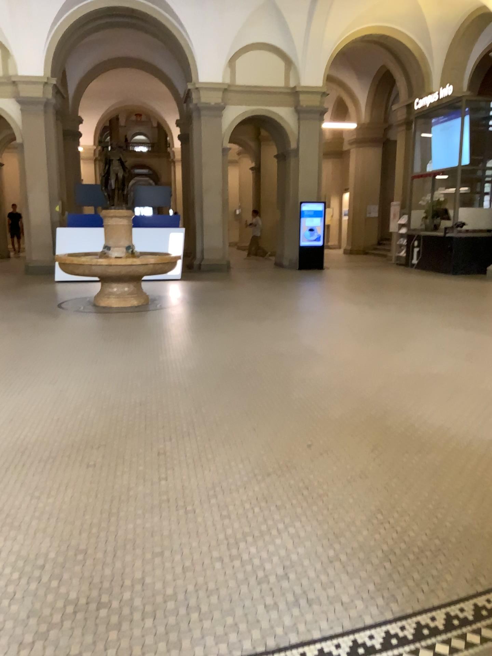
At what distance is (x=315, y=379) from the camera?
468cm

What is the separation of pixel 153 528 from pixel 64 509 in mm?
471

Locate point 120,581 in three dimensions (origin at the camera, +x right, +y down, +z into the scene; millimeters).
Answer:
(-486, 982, 2102)

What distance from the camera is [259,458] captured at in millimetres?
3176

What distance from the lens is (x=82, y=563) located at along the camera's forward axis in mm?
2213

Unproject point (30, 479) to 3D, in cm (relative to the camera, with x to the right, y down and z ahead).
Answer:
(-115, 81, 290)

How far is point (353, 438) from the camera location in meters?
3.46

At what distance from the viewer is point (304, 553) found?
2.28m

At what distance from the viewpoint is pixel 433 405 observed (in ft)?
13.4

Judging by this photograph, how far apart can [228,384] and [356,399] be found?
1061 mm

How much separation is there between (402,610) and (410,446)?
1.49 meters

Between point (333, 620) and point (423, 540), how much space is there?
2.18 ft

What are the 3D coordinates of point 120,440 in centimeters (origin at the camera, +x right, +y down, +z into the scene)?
(-79, 72, 341)

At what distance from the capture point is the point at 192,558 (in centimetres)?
225

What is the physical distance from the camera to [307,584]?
209 cm

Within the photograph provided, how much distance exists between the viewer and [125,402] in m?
4.12

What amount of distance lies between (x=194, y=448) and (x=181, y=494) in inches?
22.0
